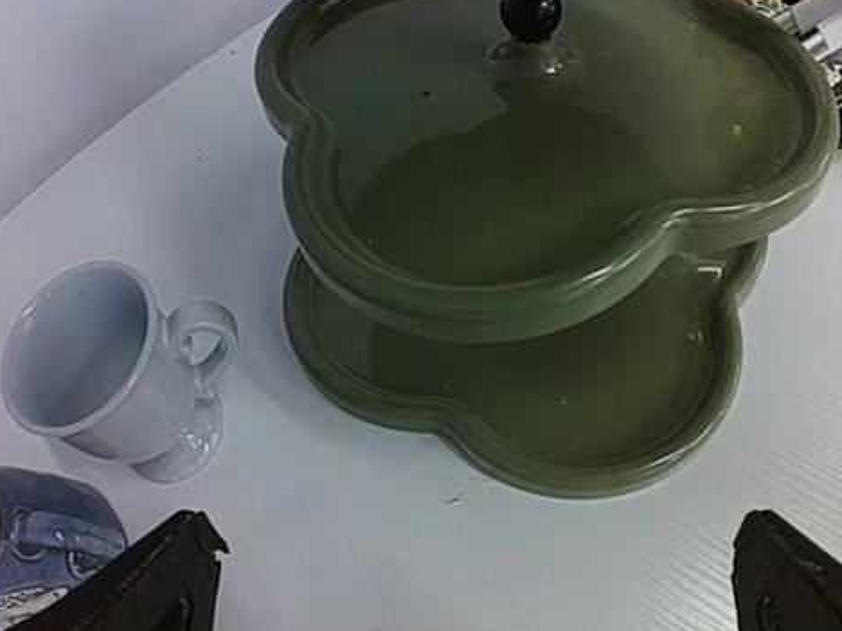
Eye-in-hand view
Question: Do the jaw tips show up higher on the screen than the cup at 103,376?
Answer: No

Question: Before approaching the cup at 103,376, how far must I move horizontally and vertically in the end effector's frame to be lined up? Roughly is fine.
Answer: Left: 0.19 m; down: 0.09 m

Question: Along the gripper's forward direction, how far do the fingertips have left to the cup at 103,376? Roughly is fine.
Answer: 0.15 m

